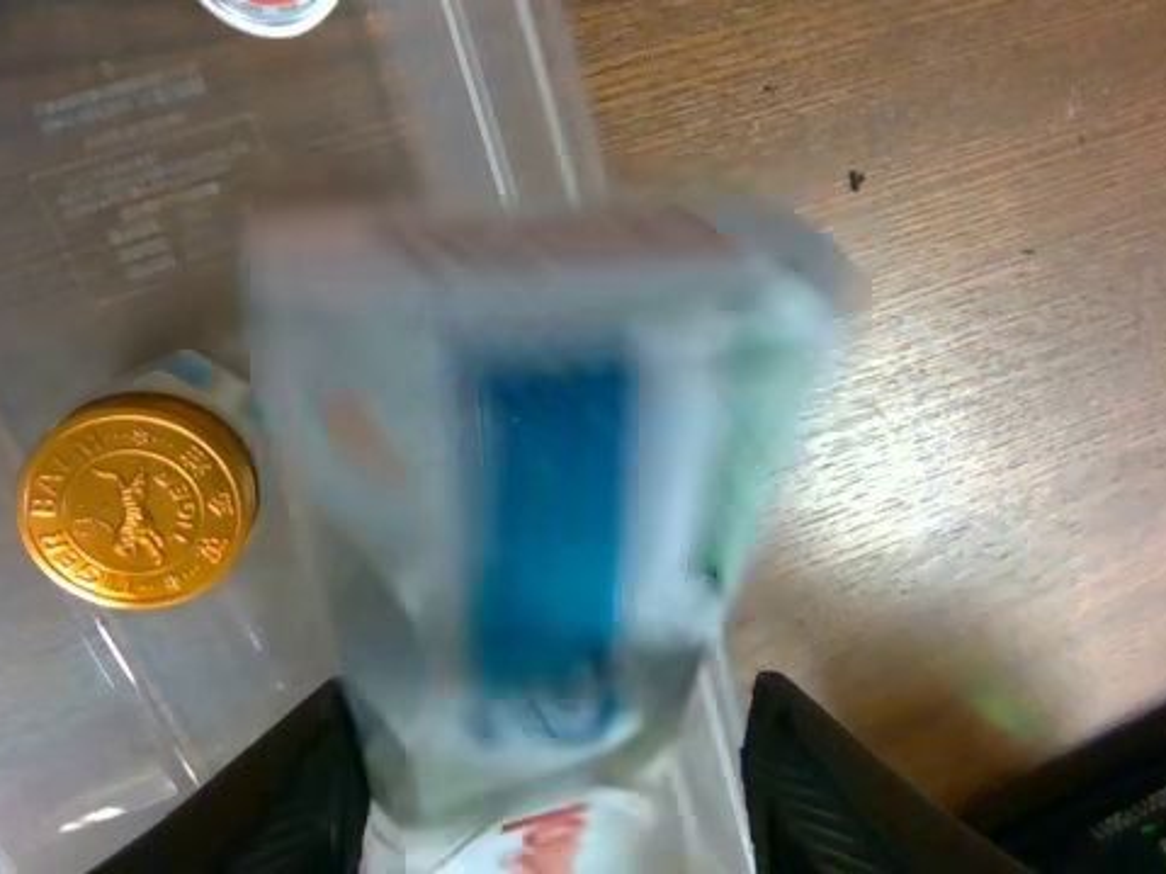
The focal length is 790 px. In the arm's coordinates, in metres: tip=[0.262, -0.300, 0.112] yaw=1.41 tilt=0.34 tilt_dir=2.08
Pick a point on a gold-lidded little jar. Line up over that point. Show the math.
Gold-lidded little jar: at (139, 498)
Going straight down, the gripper lands at: (437, 454)
Error right in the image ~ -0.058 m
Error up in the image ~ 0.011 m, after correcting for the viewing angle (in raw pixels, the point is below the landing spot)
Image right, in the arm's axes = (cos(yaw), sin(yaw)) = (cos(1.41), sin(1.41)) = (0.160, 0.987)
Image up, in the arm's axes = (-sin(yaw), cos(yaw)) = (-0.987, 0.160)
Move = error right * image right + error up * image up = -0.058 * (0.160, 0.987) + 0.011 * (-0.987, 0.160) = (-0.020, -0.055) m
New position = tip + move = (0.262, -0.300) + (-0.020, -0.055) = (0.242, -0.355) m
Length of the move = sqrt((-0.020)**2 + (-0.055)**2) = 0.059 m
Lined up before the move (within 0.02 m)? 0.059 >= 0.02, so no
